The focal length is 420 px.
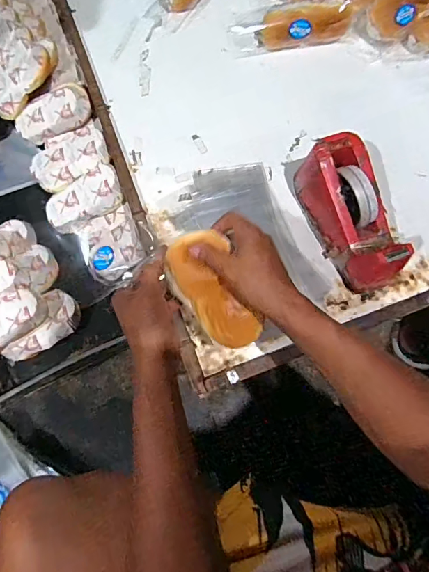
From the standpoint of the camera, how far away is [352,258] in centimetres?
58.7

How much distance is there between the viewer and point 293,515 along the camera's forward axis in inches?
19.91

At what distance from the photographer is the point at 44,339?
66.1 centimetres

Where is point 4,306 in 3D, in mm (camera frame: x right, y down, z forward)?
(-311, 29, 609)

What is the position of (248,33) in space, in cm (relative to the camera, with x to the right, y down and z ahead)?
(6.1, -45.8, 71.7)

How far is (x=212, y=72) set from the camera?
718mm

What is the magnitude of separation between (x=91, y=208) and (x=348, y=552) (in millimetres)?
549

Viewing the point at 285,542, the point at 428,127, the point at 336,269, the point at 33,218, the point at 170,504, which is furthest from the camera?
the point at 33,218

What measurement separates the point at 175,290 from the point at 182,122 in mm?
332

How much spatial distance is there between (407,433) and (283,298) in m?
0.159

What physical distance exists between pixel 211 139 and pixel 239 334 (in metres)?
0.351

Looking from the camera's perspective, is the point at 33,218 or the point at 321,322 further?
the point at 33,218

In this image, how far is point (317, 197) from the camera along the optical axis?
598mm

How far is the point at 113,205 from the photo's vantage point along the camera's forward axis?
677mm

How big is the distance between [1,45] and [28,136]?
16.7cm

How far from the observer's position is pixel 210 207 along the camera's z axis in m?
0.648

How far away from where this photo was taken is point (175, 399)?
0.443m

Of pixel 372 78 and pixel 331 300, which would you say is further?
pixel 372 78

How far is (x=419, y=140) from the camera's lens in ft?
2.237

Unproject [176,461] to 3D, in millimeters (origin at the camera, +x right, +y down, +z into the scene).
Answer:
(-38, 164, 424)

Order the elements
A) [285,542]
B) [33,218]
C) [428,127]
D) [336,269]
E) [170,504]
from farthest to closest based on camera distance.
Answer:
[33,218] > [428,127] > [336,269] > [285,542] > [170,504]

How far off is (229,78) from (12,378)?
0.628 meters

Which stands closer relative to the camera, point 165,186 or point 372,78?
point 165,186
